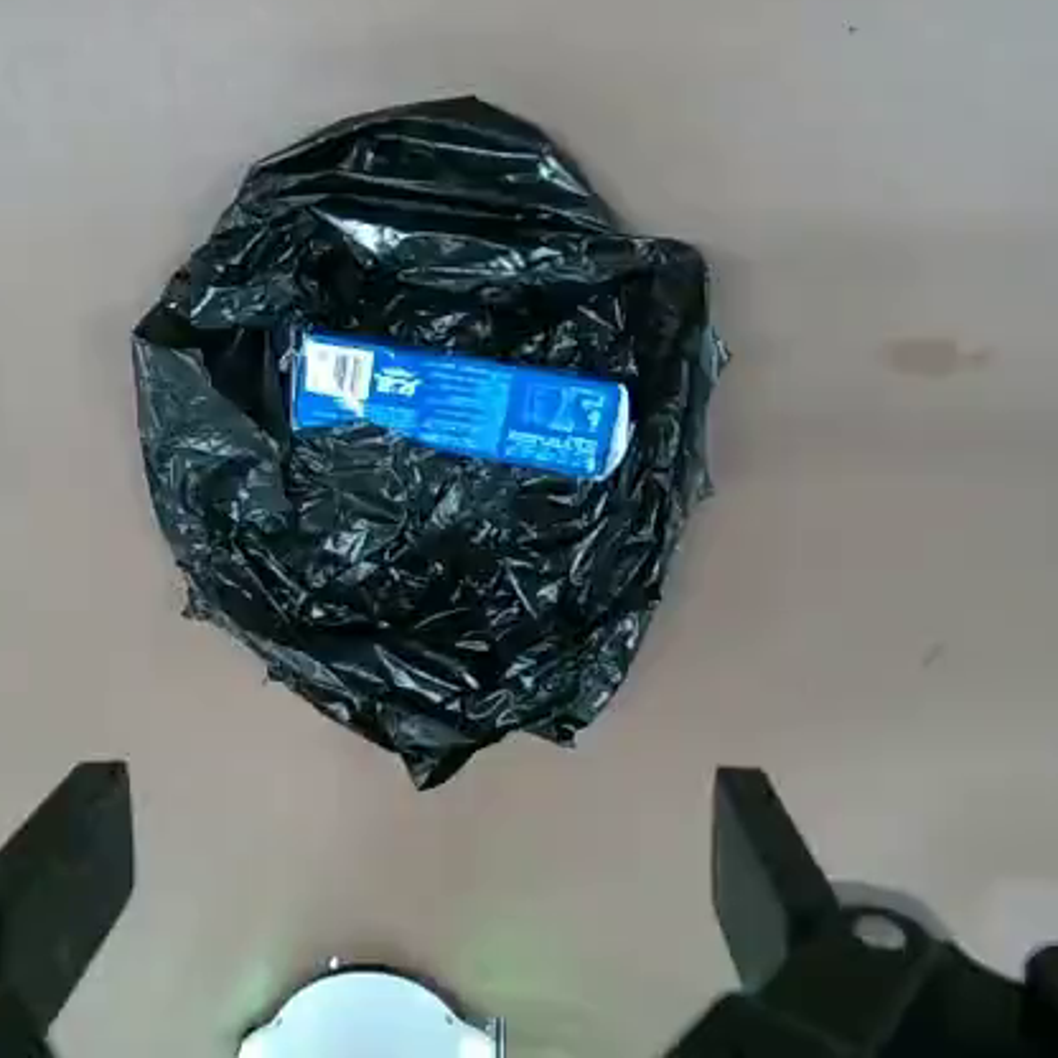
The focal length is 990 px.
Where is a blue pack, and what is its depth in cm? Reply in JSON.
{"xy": [459, 400], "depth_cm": 53.3}
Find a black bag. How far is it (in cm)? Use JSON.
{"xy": [425, 601], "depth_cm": 62.8}
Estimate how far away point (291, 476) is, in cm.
60.3
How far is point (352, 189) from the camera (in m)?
0.53
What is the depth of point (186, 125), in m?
0.55
